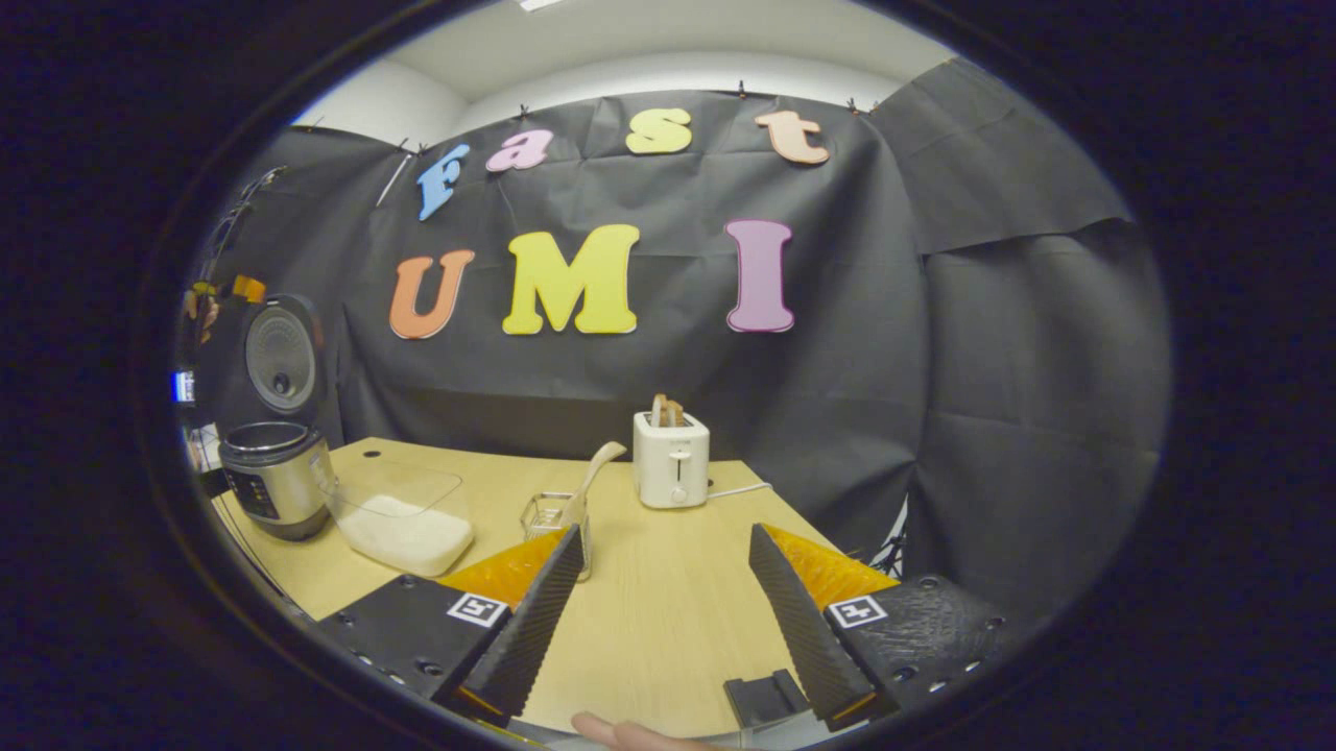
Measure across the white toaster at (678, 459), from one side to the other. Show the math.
Physical size ≈ 12.6 cm
Edges: (633, 459), (708, 459)
Apparent size = 708 - 633 = 75 px
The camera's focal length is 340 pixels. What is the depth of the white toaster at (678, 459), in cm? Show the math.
Distance from the camera = focal length × physical size / apparent size = 340 × 12.6 / 75 = 57.1 cm
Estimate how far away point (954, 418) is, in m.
0.552
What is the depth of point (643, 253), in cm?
73.5
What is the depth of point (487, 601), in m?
0.067
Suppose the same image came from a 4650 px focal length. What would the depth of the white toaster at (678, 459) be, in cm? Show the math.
Distance from the camera = focal length × physical size / apparent size = 4650 × 12.6 / 75 = 781.2 cm
